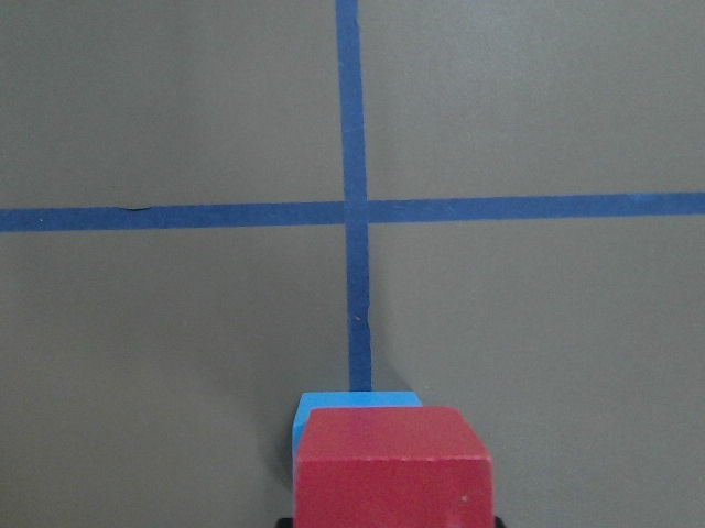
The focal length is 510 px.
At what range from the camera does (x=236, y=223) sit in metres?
0.23

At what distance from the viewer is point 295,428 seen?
181 mm

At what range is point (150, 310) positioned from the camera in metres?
0.22

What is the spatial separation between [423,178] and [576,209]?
0.07 meters

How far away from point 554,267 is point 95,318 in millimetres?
203

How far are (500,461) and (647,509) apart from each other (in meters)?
0.07

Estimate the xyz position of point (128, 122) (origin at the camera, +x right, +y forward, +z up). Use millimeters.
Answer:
(-98, 224, 63)

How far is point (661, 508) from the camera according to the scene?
227 millimetres

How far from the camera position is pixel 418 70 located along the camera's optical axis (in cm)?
22.6

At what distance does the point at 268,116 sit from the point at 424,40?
0.08m

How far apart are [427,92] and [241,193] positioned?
93 mm

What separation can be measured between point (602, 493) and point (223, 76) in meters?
0.25

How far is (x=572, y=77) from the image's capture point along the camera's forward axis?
8.92 inches

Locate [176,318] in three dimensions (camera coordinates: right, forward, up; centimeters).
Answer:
(-7.7, 22.4, -2.3)

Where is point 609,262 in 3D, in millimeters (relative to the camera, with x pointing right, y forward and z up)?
(114, 227, 2)

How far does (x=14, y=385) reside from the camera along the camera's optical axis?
223mm

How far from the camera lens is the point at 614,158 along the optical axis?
22.7 cm

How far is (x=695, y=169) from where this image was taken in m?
0.23
